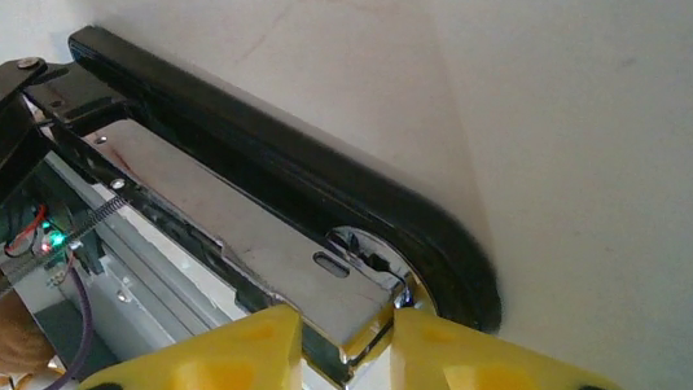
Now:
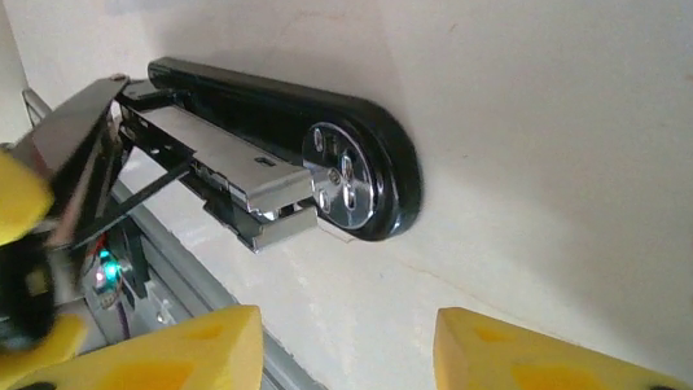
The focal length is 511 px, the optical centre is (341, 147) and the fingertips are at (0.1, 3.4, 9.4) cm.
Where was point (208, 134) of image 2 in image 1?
[194, 179]
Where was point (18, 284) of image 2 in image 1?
out of view
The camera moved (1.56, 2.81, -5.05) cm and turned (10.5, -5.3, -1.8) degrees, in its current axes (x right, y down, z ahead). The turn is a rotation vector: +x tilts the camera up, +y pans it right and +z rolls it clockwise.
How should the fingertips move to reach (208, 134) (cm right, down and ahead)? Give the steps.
In image 1: (194, 179)
Lens distortion: small
Corrected for the turn = (194, 179) rotated by (-10.5, 5.3, 1.8) degrees = (238, 269)
Parallax in y = 269 - 134 = 135 px
Pixels from centre = 269 - 147 = 122 px
Depth = (focal length * move down - pixels from centre * move ahead) / parallax = (511 * 2.81 - 122 * (-5.05)) / 135 = (1435.91 - (-616.1)) / 135 = 2052.01 / 135 = 15.2 cm
Right of the camera = (x - centre x) * depth / focal length = (208 - 341) * 15.2 / 511 = -4.0 cm
Down from the camera = (y - centre y) * depth / focal length = (134 - 147) * 15.2 / 511 = -0.4 cm
Offset = (right, down, depth) - fingertips = (-4.0, -0.4, 15.2) - (0.1, 3.4, 9.4) = (-4.1, -3.8, 5.8) cm
Between the fingers? no
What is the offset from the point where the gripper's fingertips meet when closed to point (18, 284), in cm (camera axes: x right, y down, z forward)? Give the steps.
In image 1: out of view, so can't triangulate
Depth ≈ 8.6 cm
Right of the camera = (x - centre x) * depth / focal length = (18 - 341) * 8.6 / 511 = -5.4 cm
Down from the camera = (y - centre y) * depth / focal length = (284 - 147) * 8.6 / 511 = 2.3 cm
Offset = (right, down, depth) - fingertips = (-5.4, 2.3, 8.6) - (0.1, 3.4, 9.4) = (-5.5, -1.1, -0.8) cm
Between the fingers? no
